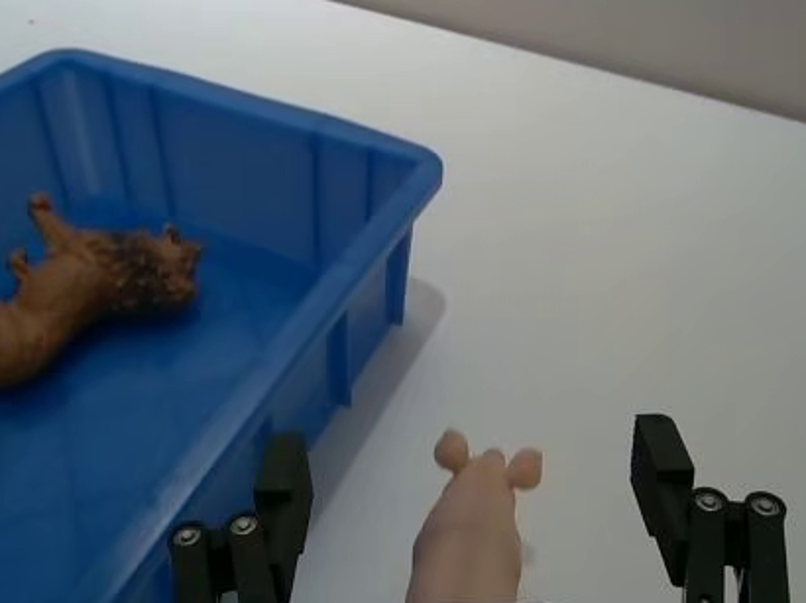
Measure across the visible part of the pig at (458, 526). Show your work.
Actual size ≈ 2.8 cm
Opposite edges: (424, 520), (521, 539)
Size in pixels = √((521 − 424)² + (539 − 520)²) = 99 px
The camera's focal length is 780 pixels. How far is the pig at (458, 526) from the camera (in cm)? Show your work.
Distance = focal length × actual size / size in pixels = 780 × 2.8 / 99 = 22.1 cm
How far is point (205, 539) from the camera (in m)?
0.146
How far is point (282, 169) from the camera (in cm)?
31.3
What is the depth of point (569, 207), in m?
0.407
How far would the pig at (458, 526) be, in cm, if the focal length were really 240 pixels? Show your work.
Distance = focal length × actual size / size in pixels = 240 × 2.8 / 99 = 6.8 cm
